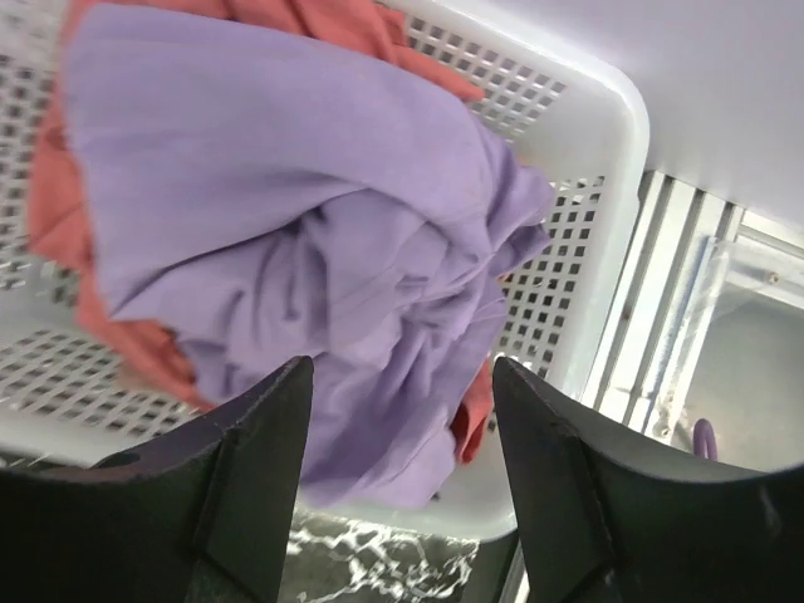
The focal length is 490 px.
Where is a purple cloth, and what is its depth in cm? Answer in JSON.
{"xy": [297, 197], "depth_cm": 20.4}
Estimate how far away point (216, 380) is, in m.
0.26
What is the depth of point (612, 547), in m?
0.07
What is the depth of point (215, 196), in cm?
20.6
